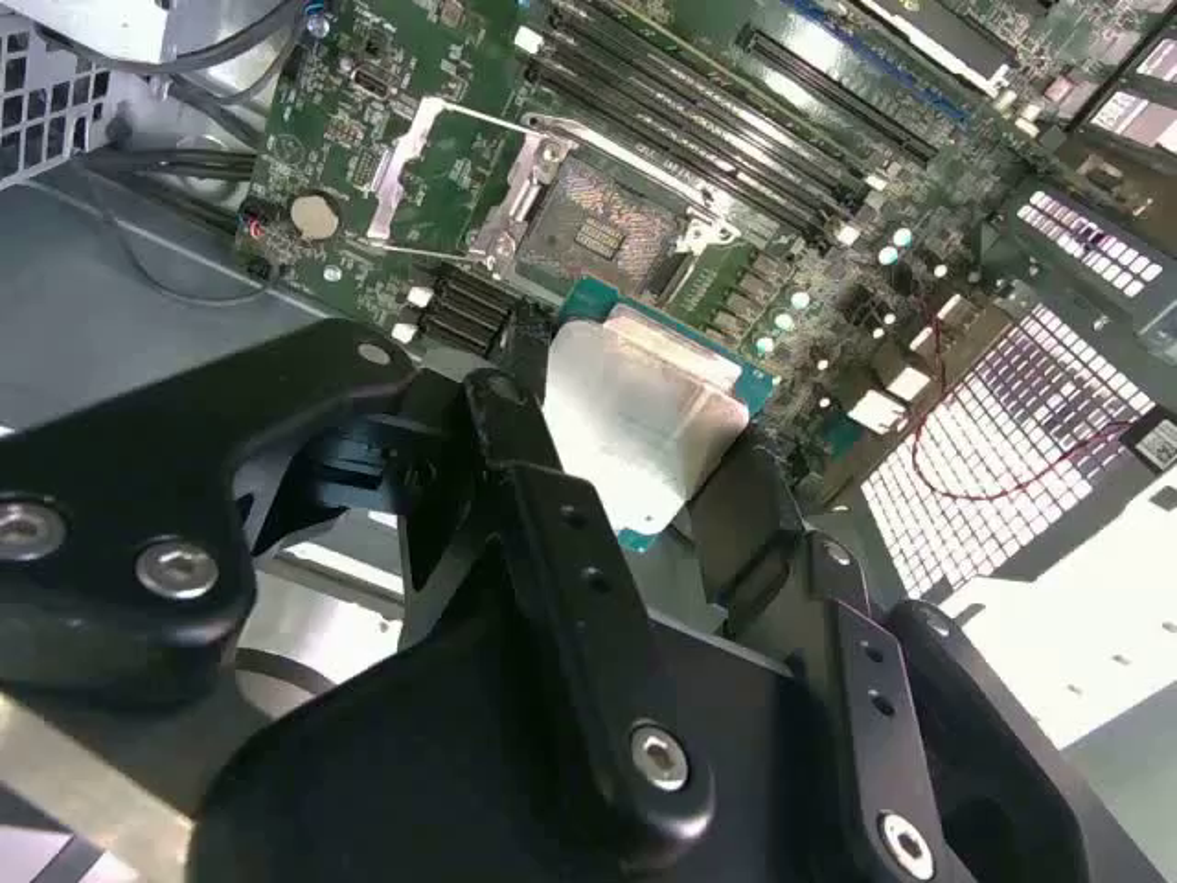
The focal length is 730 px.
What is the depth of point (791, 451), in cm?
38.5
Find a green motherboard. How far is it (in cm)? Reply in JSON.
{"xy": [769, 170], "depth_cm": 30.0}
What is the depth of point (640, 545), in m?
0.162
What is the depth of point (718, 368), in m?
0.138
